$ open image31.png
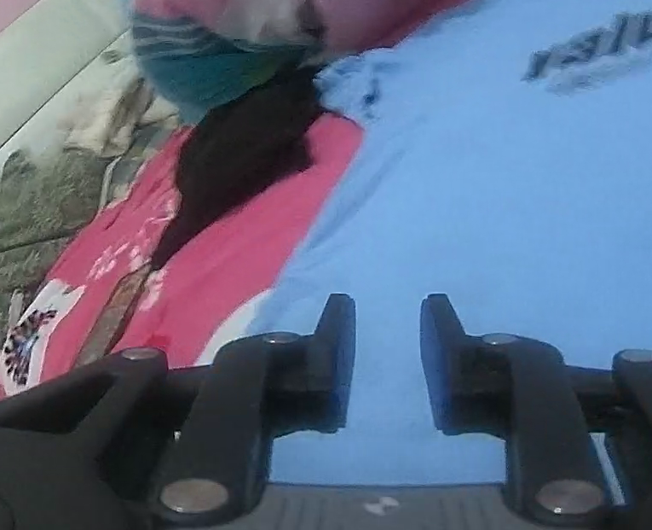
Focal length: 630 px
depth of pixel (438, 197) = 15.7in
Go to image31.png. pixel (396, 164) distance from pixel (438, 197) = 3.4in
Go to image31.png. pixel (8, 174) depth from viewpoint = 46.7in
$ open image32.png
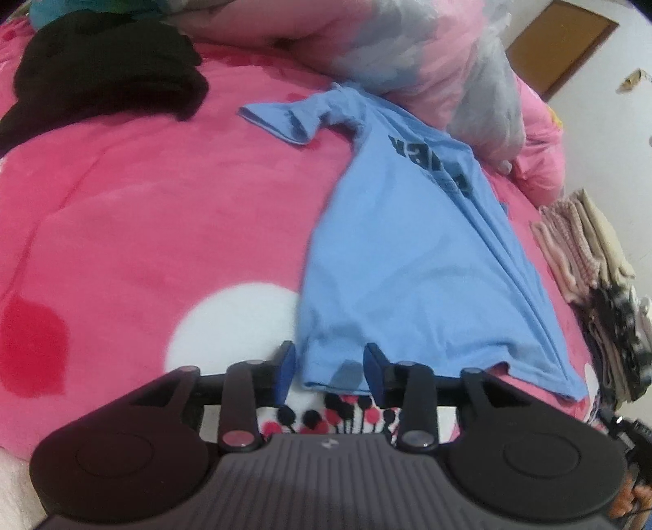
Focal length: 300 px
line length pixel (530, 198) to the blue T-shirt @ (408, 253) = 32.4in
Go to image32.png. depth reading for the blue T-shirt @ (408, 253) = 10.6in
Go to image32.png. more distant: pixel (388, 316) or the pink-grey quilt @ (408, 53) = the pink-grey quilt @ (408, 53)
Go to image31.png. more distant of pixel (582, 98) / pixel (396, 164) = pixel (396, 164)
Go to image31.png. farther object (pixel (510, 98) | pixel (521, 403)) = pixel (510, 98)
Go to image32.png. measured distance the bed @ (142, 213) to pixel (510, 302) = 15.4in
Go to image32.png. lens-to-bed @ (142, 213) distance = 6.2in
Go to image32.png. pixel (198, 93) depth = 8.3in
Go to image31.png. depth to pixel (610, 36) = 15.3in
